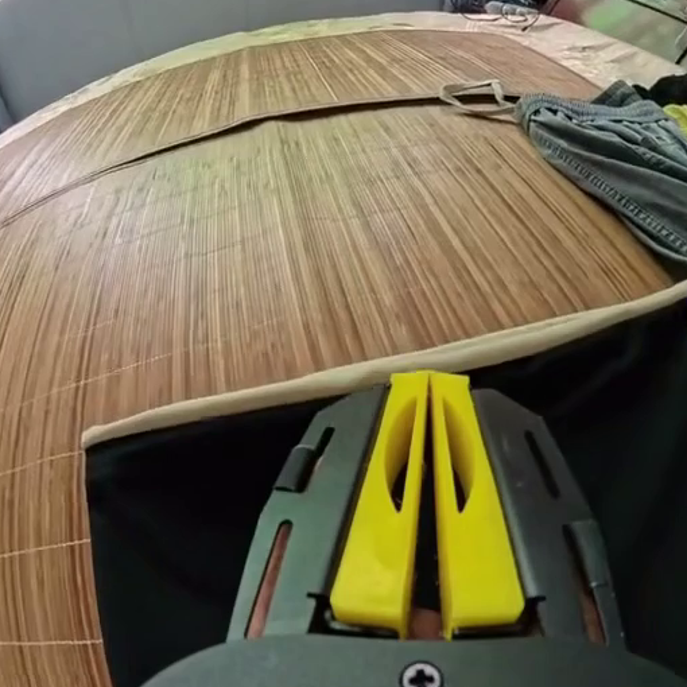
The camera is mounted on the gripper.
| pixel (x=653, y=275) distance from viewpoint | 0.354 m |
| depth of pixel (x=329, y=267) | 0.394 m |
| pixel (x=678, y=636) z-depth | 0.140 m |
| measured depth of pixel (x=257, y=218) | 0.455 m |
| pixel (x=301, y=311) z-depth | 0.362 m |
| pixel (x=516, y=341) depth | 0.249 m |
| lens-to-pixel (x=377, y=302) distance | 0.361 m |
